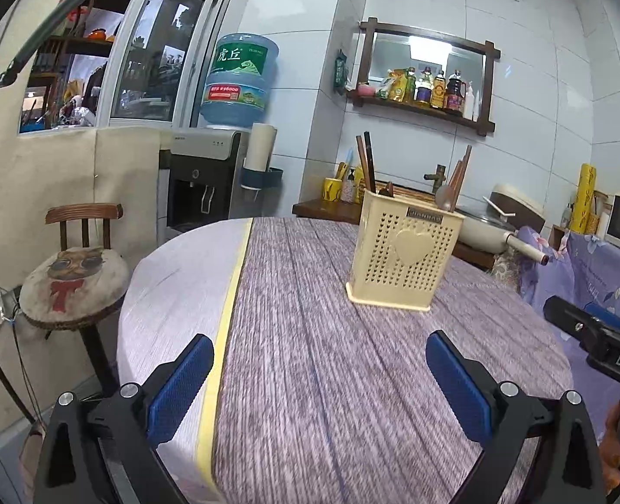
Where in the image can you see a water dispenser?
(209,180)

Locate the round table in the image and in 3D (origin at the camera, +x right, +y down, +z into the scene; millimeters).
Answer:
(302, 358), at (-8, 104, 246)

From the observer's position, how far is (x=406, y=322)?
33.5cm

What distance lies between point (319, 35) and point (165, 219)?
1006 millimetres

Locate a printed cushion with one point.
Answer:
(74,284)

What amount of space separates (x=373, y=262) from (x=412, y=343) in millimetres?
118

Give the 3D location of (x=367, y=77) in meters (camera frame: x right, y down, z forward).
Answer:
(0.290, -0.915, 1.154)

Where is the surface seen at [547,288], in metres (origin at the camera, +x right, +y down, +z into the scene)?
(0.828, 0.123, 0.645)

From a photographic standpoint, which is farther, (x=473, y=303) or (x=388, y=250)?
(x=473, y=303)

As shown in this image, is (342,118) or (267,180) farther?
(342,118)

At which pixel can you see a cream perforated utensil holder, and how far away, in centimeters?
[401, 252], 33.8 centimeters

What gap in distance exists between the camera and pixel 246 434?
6.09 inches

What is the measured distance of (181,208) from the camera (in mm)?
974

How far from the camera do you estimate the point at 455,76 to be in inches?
36.59

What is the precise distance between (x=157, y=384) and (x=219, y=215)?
0.90m

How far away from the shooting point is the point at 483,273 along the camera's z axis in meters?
0.59

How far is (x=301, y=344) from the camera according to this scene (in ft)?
0.87

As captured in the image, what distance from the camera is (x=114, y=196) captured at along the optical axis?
0.73 metres

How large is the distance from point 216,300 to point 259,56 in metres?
0.91

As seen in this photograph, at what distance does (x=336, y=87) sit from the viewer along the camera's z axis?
39.39 inches

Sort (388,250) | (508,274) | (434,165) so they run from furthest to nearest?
1. (434,165)
2. (508,274)
3. (388,250)
